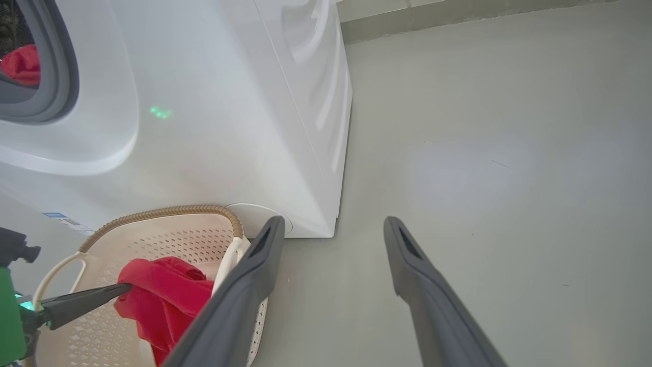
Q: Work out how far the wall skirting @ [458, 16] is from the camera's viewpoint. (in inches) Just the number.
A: 28.0
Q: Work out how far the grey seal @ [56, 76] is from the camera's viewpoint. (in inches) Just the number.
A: 8.5
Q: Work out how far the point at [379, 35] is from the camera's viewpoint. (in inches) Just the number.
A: 30.5
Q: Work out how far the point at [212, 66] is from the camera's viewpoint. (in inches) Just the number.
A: 7.0
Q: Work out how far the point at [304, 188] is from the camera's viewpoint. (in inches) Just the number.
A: 11.2
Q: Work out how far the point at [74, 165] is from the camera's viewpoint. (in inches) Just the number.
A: 12.8
